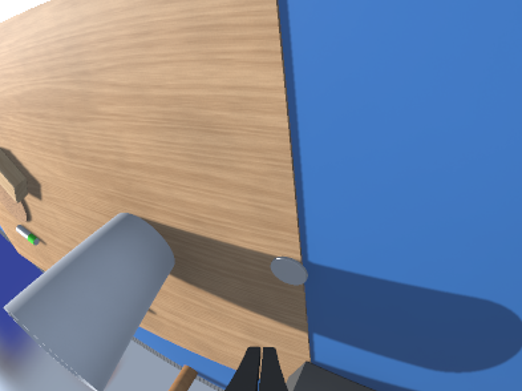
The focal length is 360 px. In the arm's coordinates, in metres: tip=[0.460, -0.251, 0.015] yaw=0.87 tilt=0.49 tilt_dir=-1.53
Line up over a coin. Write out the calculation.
Coin: pixel (288, 270)
Going straight down, the gripper lands at: (324, 224)
Error right in the image ≈ -0.015 m
Error up in the image ≈ -0.036 m
Image right, in the arm's axes = (cos(yaw), sin(yaw)) = (cos(0.87), sin(0.87)) = (0.645, 0.764)
Image up, in the arm's axes = (-sin(yaw), cos(yaw)) = (-0.764, 0.645)
Move = error right × image right + error up × image up = -0.015 × (0.645, 0.764) + (-0.036) × (-0.764, 0.645) = (0.018, -0.035) m
Target = tip + move = (0.460, -0.251) + (0.018, -0.035) = (0.478, -0.286) m
Length of the move = √(0.018² + (-0.035)²) = 0.039 m
Lined up before the move (within 0.02 m)? 0.039 ≥ 0.02, so no
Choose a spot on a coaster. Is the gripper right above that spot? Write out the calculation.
Coaster: pixel (9, 204)
Going straight down, the gripper lands at: (324, 224)
Error right in the image ≈ -0.376 m
Error up in the image ≈ -0.112 m (measured parallel to the ground, though from here the point appears above the landing spot)
Image right, in the arm's axes = (cos(yaw), sin(yaw)) = (cos(0.87), sin(0.87)) = (0.645, 0.764)
Image up, in the arm's axes = (-sin(yaw), cos(yaw)) = (-0.764, 0.645)
Move = error right × image right + error up × image up = -0.376 × (0.645, 0.764) + (-0.112) × (-0.764, 0.645) = (-0.157, -0.360) m
Target = tip + move = (0.460, -0.251) + (-0.157, -0.360) = (0.303, -0.611) m
Length of the move = √((-0.157)² + (-0.360)²) = 0.393 m
Lined up (within 0.02 m)? 0.393 ≥ 0.02, so no
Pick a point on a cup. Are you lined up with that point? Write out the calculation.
Cup: pixel (96, 298)
Going straight down, the gripper lands at: (324, 224)
Error right in the image ≈ -0.104 m
Error up in the image ≈ -0.039 m
Image right, in the arm's axes = (cos(yaw), sin(yaw)) = (cos(0.87), sin(0.87)) = (0.645, 0.764)
Image up, in the arm's axes = (-sin(yaw), cos(yaw)) = (-0.764, 0.645)
Move = error right × image right + error up × image up = -0.104 × (0.645, 0.764) + (-0.039) × (-0.764, 0.645) = (-0.037, -0.105) m
Target = tip + move = (0.460, -0.251) + (-0.037, -0.105) = (0.423, -0.356) m
Length of the move = √((-0.037)² + (-0.105)²) = 0.111 m
Lined up (within 0.02 m)? 0.111 ≥ 0.02, so no
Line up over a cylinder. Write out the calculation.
Cylinder: pixel (181, 385)
Going straight down, the gripper lands at: (324, 224)
Error right in the image ≈ -0.150 m
Error up in the image ≈ -0.315 m
Image right, in the arm's axes = (cos(yaw), sin(yaw)) = (cos(0.87), sin(0.87)) = (0.645, 0.764)
Image up, in the arm's axes = (-sin(yaw), cos(yaw)) = (-0.764, 0.645)
Move = error right × image right + error up × image up = -0.150 × (0.645, 0.764) + (-0.315) × (-0.764, 0.645) = (0.144, -0.318) m
Target = tip + move = (0.460, -0.251) + (0.144, -0.318) = (0.604, -0.569) m
Length of the move = √(0.144² + (-0.318)²) = 0.349 m
Lined up before the move (within 0.02 m)? 0.349 ≥ 0.02, so no
